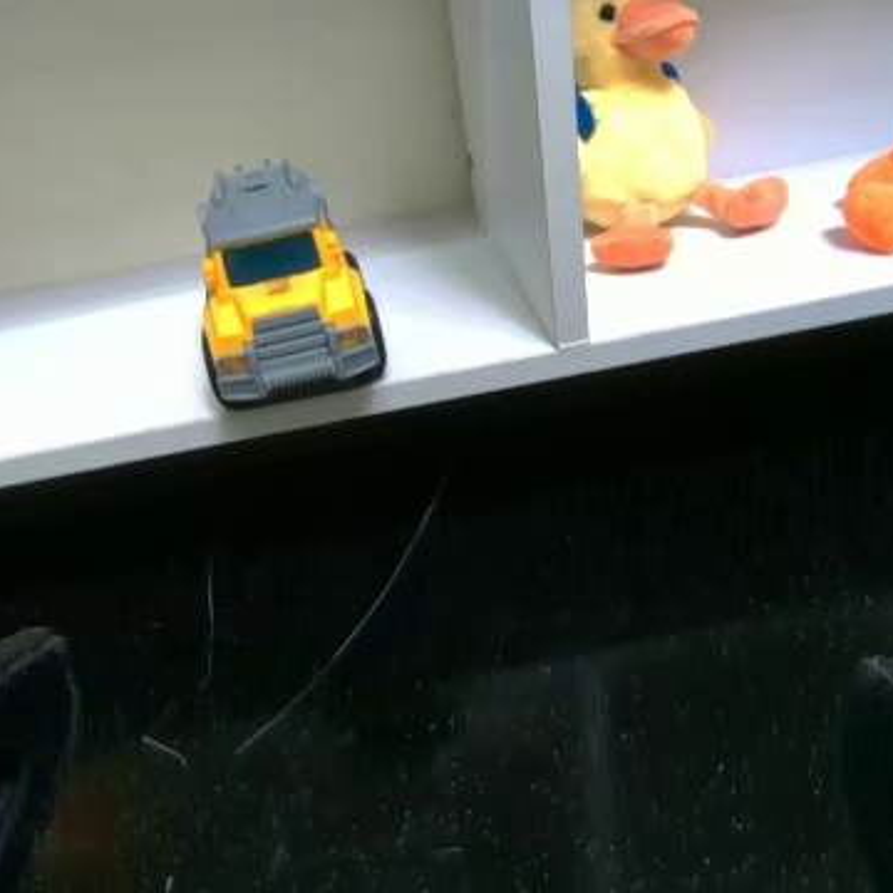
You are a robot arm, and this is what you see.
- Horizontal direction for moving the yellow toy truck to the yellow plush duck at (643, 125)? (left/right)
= right
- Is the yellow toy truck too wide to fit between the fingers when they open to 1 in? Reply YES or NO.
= YES
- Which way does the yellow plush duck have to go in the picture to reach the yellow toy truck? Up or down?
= down
